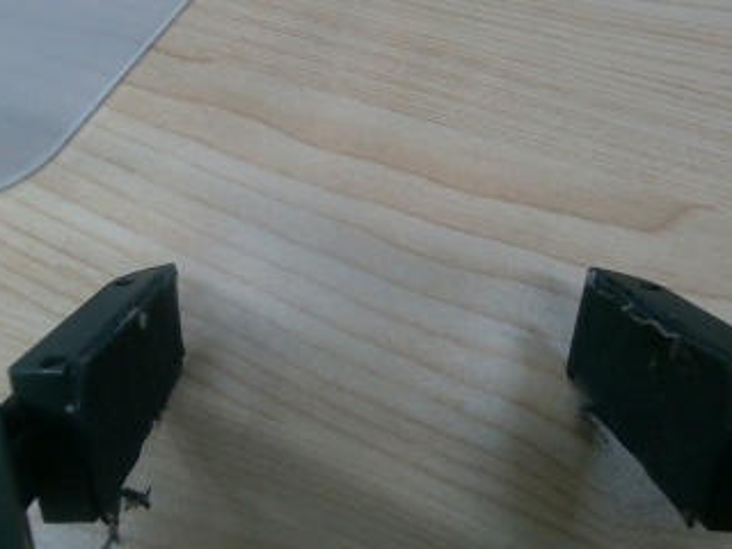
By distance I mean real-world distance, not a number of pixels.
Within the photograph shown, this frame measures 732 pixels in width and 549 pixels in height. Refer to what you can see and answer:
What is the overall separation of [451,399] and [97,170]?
0.116m

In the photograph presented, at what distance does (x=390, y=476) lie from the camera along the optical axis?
0.107 m

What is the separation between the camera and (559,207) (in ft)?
0.464

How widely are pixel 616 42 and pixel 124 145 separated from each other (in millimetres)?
163

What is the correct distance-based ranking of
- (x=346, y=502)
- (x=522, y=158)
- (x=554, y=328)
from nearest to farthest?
(x=346, y=502) < (x=554, y=328) < (x=522, y=158)

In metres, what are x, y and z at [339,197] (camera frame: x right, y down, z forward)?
(-0.008, -0.021, 0.138)

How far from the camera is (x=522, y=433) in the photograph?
113 mm

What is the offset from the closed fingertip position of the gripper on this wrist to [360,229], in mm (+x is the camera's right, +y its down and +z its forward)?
(-1, -21, 22)

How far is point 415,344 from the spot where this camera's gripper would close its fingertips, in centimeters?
1.7

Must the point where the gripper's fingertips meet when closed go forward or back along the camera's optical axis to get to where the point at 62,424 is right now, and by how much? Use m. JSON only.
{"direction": "back", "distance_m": 0.054}

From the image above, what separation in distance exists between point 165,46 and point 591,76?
140 mm

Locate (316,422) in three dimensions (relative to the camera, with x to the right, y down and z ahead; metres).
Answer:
(-0.011, 0.033, 0.111)

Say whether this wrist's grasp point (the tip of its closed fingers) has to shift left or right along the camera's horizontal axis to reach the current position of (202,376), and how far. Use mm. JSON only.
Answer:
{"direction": "left", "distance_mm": 38}

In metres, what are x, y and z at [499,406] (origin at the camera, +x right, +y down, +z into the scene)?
(0.030, 0.030, 0.116)

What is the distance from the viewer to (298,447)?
108 mm

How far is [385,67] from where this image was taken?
0.531 ft

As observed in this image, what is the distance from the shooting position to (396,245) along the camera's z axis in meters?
0.133

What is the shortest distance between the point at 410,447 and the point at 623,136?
0.113m

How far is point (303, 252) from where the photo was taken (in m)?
0.130

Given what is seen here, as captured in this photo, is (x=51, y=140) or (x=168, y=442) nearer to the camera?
(x=168, y=442)

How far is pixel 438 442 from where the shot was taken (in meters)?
0.111

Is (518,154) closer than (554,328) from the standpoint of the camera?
No

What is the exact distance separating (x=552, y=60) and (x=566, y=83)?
1.1 cm

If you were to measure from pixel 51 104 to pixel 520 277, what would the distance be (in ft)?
0.491

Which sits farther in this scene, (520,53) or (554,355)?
(520,53)

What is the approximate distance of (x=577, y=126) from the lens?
155 mm

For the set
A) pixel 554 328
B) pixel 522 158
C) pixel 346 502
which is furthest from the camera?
pixel 522 158
